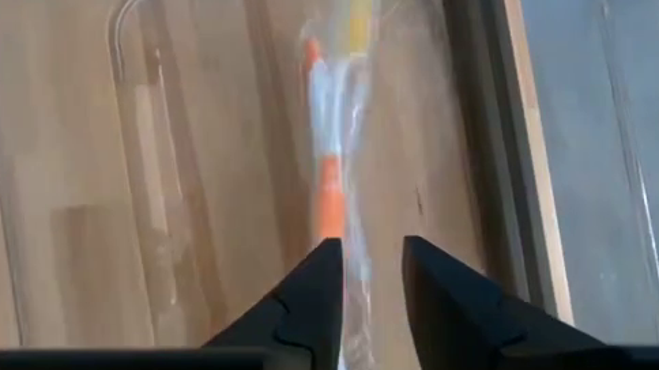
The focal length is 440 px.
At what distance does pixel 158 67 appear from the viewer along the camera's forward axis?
179mm

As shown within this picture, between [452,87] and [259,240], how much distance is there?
0.372 ft

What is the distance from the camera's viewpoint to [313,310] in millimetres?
68

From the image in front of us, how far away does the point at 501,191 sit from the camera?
0.202 m

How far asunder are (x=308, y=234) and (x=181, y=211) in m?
0.052

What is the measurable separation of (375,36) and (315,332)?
16.6cm

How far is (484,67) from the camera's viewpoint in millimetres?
201

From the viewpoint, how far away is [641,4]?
1303mm

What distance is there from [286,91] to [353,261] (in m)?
0.078

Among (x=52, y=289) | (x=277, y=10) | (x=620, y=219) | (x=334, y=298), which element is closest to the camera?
(x=334, y=298)

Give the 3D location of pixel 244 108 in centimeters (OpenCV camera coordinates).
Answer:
(-3.6, -3.2, 18.5)

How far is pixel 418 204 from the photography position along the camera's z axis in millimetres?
197

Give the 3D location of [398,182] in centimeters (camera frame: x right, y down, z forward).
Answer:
(3.1, -0.1, 19.6)

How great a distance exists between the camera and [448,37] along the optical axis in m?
0.208

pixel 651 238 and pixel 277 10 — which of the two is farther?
pixel 651 238

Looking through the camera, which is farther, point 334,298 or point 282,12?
point 282,12

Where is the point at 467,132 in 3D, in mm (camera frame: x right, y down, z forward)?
(65, -25, 206)

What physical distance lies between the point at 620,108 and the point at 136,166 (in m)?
1.433

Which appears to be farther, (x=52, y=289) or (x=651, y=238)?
(x=651, y=238)

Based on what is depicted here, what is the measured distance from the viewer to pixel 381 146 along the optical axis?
0.645ft

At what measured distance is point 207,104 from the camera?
18.2 cm

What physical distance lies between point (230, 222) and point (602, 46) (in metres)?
1.423

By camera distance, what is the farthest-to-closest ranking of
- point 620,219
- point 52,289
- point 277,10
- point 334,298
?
point 620,219
point 277,10
point 52,289
point 334,298
